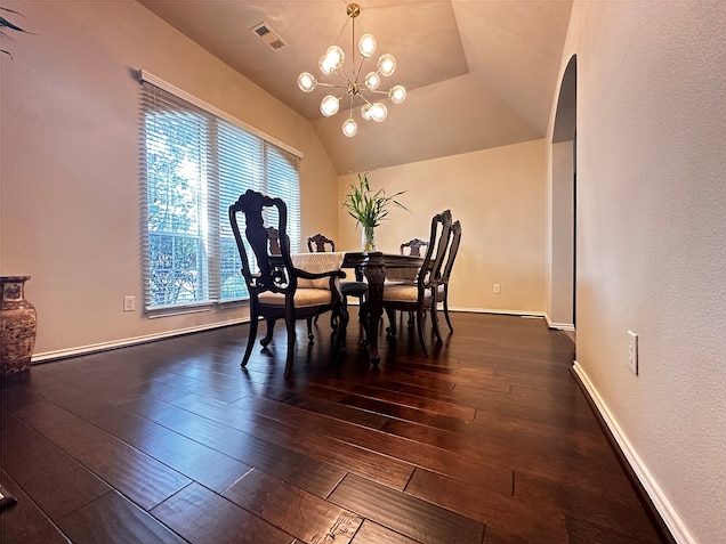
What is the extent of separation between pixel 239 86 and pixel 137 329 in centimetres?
288

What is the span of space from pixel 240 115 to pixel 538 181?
388 cm

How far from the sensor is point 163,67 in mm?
2716

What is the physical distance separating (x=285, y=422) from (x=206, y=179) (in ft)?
9.24

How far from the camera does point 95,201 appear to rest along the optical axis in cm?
226

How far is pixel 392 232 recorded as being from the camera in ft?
15.7

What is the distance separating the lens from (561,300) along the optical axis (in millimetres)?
2921

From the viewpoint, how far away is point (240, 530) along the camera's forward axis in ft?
2.24

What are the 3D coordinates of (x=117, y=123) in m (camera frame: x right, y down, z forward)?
(-1.99, -1.20, 2.38)

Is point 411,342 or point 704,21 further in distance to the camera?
point 411,342

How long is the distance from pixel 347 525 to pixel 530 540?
0.41m

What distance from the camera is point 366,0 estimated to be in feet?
8.22

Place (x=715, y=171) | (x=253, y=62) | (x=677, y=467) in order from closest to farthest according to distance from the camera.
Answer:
(x=715, y=171), (x=677, y=467), (x=253, y=62)

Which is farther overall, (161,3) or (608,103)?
(161,3)

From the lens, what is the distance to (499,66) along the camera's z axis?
289cm

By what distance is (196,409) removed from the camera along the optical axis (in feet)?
4.21

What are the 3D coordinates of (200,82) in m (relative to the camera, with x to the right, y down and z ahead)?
(-1.68, -1.96, 3.03)

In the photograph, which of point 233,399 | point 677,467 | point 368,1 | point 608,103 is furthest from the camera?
point 368,1

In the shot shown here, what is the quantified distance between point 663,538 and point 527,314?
11.8 ft

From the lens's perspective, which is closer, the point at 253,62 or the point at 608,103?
the point at 608,103

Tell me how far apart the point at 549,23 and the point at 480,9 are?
604 millimetres

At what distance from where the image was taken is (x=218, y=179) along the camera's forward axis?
3217 mm

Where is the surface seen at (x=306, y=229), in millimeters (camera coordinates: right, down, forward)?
(-864, -650, 4506)
